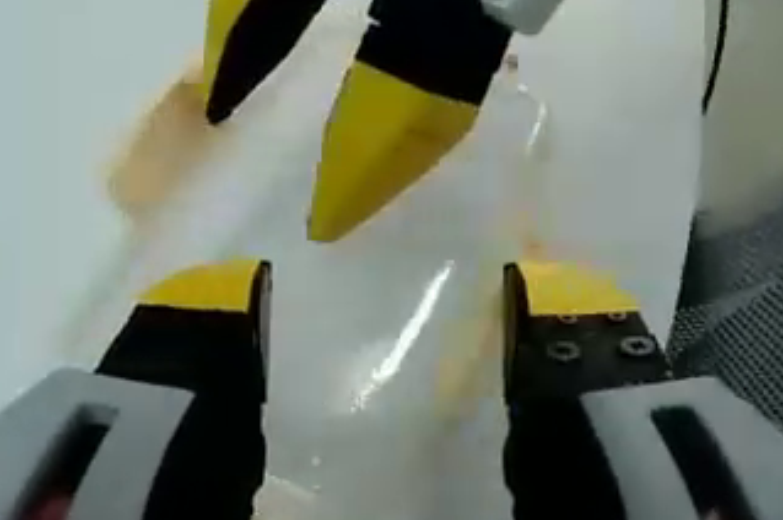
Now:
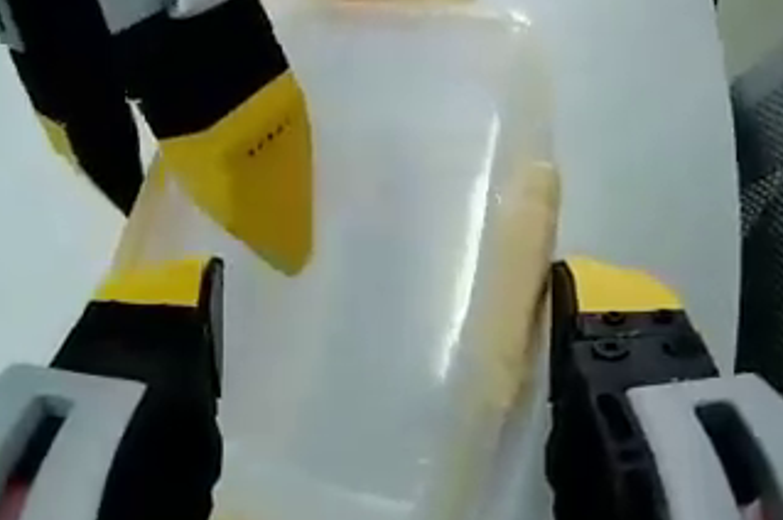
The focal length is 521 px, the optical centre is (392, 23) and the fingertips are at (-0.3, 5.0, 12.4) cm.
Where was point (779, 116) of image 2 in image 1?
[724, 257]
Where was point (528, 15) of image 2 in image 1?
[548, 103]
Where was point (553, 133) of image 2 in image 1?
[540, 204]
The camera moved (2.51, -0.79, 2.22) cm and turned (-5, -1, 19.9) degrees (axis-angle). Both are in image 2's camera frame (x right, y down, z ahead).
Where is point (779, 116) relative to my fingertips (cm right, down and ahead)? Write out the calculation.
In image 1: (724, 257)
Lens distortion: too large to triangulate
Depth by eye ≈ 17.1 cm
Right of the camera ≈ 16.2 cm
Down from the camera ≈ 3.9 cm
From the fingertips = (right, down, depth) - fingertips = (16.2, 3.9, 17.1) - (-0.3, 5.0, 12.4) = (16.5, -1.1, 4.7) cm
Is that point where the fingertips would close? no
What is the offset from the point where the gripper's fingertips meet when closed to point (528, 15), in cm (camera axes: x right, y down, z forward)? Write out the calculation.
In image 1: (548, 103)
Lens distortion: small
Without the rotation = (548, 103) rotated by (5, 1, -19.9) degrees = (567, -1)
Disparity in x = 567 - 528 = 39 px
Pixels from centre = 567 - 392 = 175 px
Depth = (focal length × move right - pixels from centre × move ahead) / disparity = (521 × 2.51 - 175 × 2.22) / 39 = (1307.71 - 388.5) / 39 = 919.21 / 39 = 23.6 cm
Right of the camera = (x - centre x) × depth / focal length = (528 - 392) × 23.6 / 521 = 6.2 cm
Down from the camera = (y - centre y) × depth / focal length = (15 - 23) × 23.6 / 521 = -0.4 cm
From the fingertips = (right, down, depth) - fingertips = (6.2, -0.4, 23.6) - (-0.3, 5.0, 12.4) = (6.5, -5.4, 11.2) cm
Is that point where the fingertips would close? no
